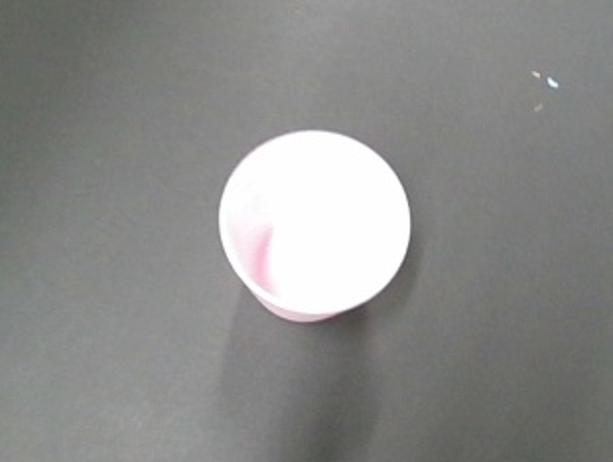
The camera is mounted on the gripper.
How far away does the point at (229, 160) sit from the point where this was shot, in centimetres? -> 40.3
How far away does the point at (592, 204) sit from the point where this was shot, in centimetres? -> 40.8
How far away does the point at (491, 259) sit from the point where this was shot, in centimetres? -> 39.6
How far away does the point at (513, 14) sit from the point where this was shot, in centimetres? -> 43.9
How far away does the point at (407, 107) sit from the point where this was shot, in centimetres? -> 41.8
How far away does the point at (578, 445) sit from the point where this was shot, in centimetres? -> 37.1
